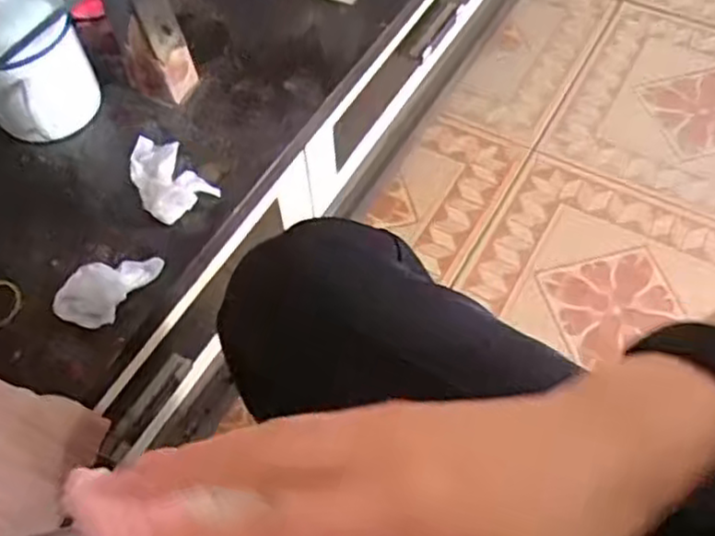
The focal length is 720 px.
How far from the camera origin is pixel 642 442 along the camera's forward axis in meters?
0.219

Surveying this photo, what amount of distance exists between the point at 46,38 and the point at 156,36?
93mm

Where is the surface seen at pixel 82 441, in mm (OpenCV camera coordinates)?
(-203, 128, 527)

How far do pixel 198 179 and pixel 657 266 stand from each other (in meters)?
0.668

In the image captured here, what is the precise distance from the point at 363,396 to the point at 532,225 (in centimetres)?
62.1

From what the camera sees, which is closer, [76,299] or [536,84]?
[76,299]

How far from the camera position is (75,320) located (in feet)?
1.860

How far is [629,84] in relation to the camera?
121.8 centimetres

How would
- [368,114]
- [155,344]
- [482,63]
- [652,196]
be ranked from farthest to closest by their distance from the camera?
1. [482,63]
2. [652,196]
3. [368,114]
4. [155,344]

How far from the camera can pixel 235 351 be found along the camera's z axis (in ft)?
1.590

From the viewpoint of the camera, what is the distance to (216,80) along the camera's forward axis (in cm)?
73.0

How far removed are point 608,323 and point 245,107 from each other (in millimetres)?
557

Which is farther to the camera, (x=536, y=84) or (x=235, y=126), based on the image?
(x=536, y=84)

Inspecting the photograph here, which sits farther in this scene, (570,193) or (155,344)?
(570,193)

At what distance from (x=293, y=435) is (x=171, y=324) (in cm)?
46.2

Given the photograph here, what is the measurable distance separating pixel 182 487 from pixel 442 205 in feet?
2.899

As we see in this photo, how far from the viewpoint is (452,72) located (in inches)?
47.19

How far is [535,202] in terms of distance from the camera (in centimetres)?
105.5

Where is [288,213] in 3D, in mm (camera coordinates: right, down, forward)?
(-75, -60, 777)

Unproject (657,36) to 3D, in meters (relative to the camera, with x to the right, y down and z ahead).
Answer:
(0.533, -0.412, 1.272)

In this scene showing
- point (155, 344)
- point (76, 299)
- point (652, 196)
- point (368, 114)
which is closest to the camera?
point (76, 299)

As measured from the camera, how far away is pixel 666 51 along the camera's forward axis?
4.140 ft

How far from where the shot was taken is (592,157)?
1.122 m
